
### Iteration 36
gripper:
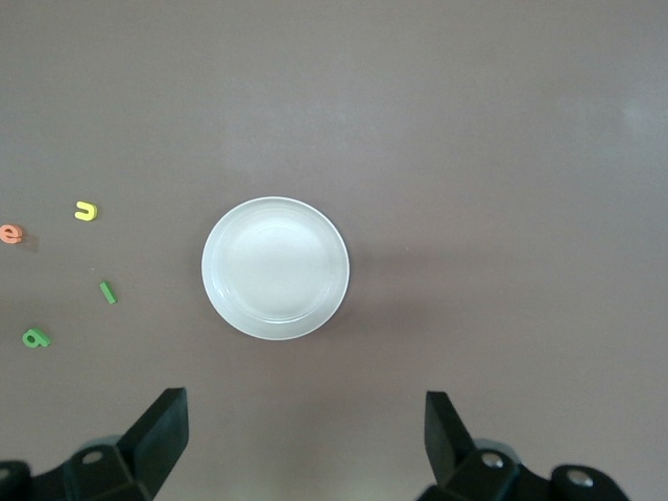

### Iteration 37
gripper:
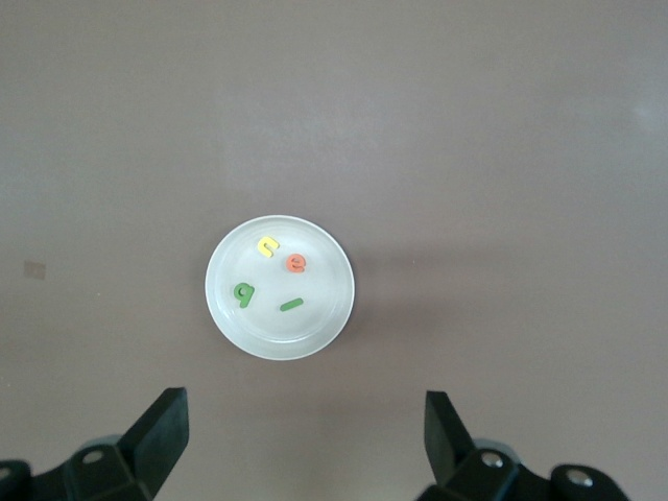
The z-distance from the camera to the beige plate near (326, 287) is 55.5 centimetres.
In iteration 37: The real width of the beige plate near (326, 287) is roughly 19.9 centimetres.
